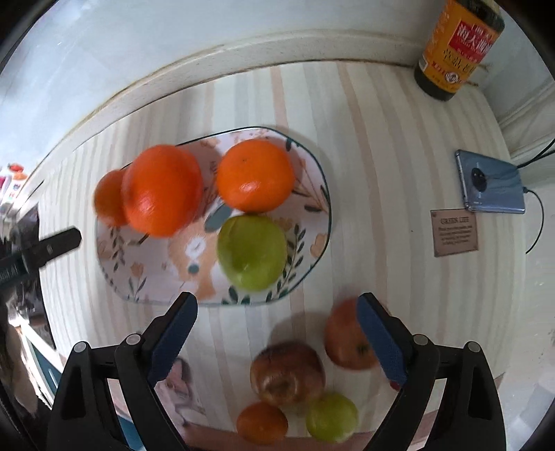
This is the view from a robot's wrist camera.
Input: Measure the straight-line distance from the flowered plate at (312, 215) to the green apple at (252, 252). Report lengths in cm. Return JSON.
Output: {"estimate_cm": 6.3}
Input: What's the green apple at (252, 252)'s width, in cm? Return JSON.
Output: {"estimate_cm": 5.0}
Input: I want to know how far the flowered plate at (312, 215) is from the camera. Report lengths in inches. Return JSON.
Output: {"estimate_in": 6.9}
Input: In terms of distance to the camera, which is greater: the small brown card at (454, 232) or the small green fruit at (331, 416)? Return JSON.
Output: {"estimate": "small brown card"}
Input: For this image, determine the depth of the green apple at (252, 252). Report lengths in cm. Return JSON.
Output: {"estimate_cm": 14.4}
